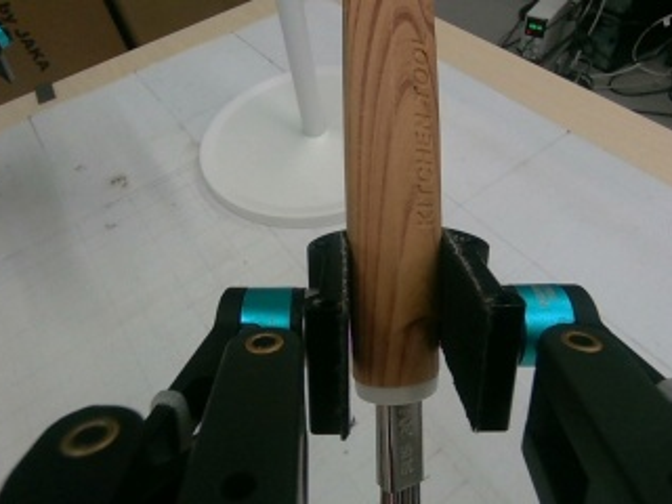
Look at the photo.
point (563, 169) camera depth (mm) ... 360
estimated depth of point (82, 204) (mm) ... 404
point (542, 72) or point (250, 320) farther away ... point (542, 72)
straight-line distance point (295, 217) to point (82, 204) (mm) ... 199
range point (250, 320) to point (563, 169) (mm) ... 350
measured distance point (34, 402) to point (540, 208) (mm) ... 370
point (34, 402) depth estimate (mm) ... 292
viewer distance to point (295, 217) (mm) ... 350
